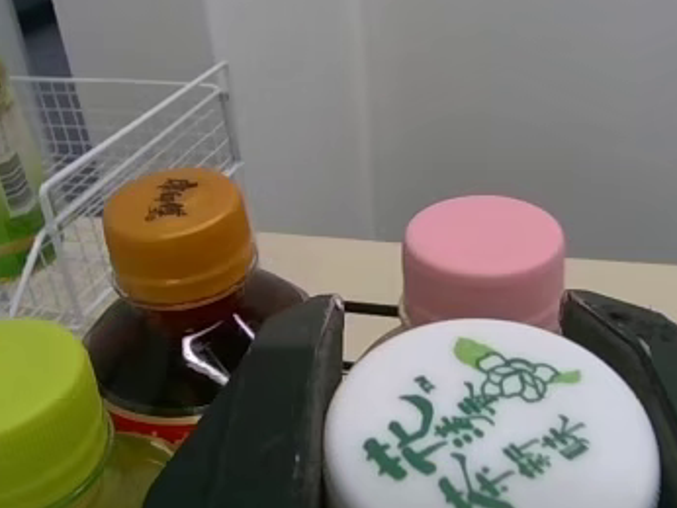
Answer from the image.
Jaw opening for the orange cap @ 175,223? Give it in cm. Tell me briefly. The orange cap @ 175,223 has a width of 3.0cm.
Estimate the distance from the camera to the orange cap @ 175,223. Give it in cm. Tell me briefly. Measured from the camera, the orange cap @ 175,223 is 16.1cm away.
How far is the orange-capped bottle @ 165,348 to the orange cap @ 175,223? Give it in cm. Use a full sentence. Going straight from the orange-capped bottle @ 165,348 to the orange cap @ 175,223 covers 2.8cm.
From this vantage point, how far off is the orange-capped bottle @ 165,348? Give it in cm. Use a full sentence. In this image, the depth of the orange-capped bottle @ 165,348 is roughly 16.8cm.
